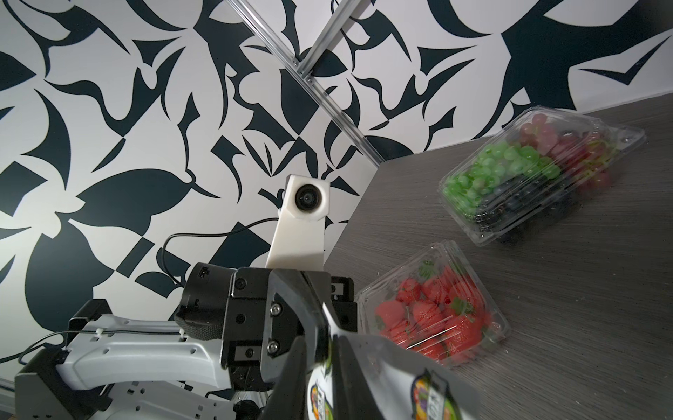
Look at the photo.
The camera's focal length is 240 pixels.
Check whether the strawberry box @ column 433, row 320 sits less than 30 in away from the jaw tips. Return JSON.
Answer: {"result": true}
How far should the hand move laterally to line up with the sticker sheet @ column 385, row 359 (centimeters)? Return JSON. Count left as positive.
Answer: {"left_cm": -2.0}
